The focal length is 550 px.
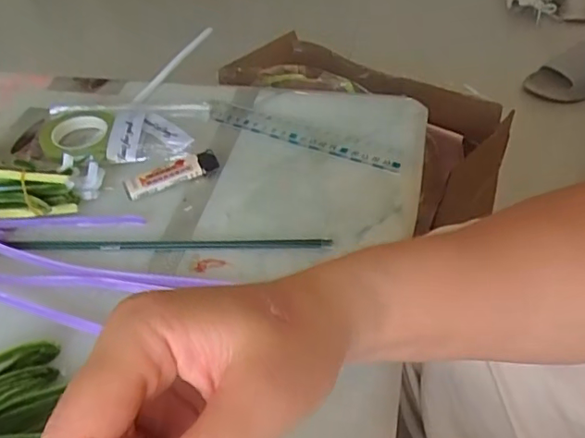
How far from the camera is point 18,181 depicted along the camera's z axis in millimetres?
435

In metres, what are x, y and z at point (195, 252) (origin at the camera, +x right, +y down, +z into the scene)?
(-0.071, 0.025, 0.406)

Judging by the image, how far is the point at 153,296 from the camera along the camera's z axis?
181 millimetres

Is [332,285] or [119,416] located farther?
[332,285]

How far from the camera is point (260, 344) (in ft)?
0.56

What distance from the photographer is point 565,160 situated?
133.4cm

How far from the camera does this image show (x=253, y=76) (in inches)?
28.37

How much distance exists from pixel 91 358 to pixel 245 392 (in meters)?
0.05

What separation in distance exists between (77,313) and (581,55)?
1293mm

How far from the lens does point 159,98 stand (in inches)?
22.09

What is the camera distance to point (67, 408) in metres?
0.16

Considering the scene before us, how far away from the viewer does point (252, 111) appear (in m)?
0.52

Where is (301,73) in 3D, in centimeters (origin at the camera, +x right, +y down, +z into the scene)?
(1.1, -18.3, 69.3)

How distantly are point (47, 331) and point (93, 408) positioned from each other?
0.23 metres

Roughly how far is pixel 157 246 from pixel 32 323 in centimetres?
9.8

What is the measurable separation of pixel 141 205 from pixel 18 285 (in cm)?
10.6

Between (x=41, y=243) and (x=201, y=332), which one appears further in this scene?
(x=41, y=243)

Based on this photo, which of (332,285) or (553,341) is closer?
(332,285)

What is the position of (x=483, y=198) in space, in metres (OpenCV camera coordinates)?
(0.247, -0.027, 0.713)

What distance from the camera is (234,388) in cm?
16.6

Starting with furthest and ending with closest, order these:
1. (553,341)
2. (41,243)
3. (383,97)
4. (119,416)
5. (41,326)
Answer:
(383,97) → (41,243) → (41,326) → (553,341) → (119,416)

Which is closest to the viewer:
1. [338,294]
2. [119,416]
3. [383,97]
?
[119,416]

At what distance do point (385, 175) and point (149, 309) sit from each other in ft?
0.99
